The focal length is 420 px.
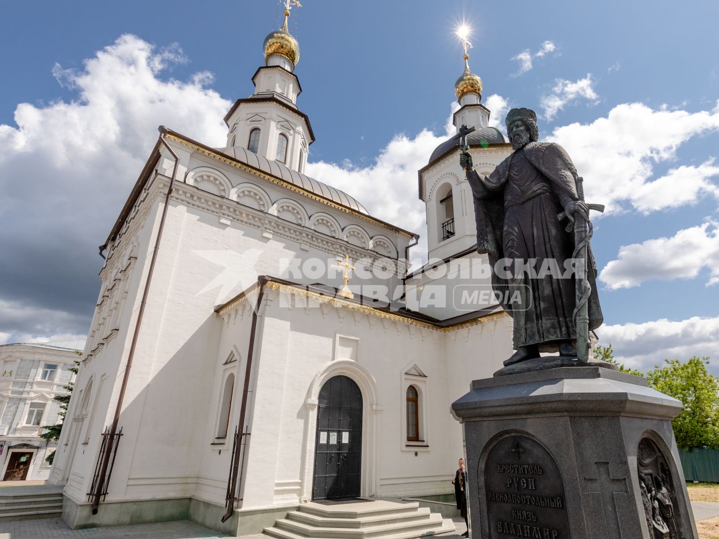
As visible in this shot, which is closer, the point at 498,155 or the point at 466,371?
the point at 466,371

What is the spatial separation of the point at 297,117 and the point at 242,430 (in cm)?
1577

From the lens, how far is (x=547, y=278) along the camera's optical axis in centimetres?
372

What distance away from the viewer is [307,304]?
11315 millimetres

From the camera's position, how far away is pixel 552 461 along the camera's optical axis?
2880 millimetres

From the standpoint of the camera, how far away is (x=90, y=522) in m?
9.82

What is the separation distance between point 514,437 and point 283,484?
7.97m

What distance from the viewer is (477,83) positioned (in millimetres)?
20875

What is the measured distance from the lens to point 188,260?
13247 mm

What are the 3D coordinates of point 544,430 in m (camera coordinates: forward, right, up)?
(2.93, 1.35, -1.17)

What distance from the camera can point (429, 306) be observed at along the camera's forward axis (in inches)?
676

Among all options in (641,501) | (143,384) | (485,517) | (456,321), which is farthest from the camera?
(456,321)

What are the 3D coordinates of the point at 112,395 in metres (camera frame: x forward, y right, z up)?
(10.96, -6.18, -3.20)

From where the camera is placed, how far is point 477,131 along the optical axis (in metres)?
18.8

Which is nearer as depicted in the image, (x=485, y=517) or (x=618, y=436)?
(x=618, y=436)

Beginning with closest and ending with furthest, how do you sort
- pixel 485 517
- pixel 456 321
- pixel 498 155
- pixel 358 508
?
pixel 485 517, pixel 358 508, pixel 456 321, pixel 498 155

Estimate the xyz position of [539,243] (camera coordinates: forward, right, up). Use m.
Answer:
(3.82, 1.68, 0.24)

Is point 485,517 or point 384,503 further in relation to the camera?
point 384,503

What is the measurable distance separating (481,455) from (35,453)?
39.8 meters

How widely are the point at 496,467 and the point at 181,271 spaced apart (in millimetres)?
11724

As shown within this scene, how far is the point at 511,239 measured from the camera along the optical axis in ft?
13.0

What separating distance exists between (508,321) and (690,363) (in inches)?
871

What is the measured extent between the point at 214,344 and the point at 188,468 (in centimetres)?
337
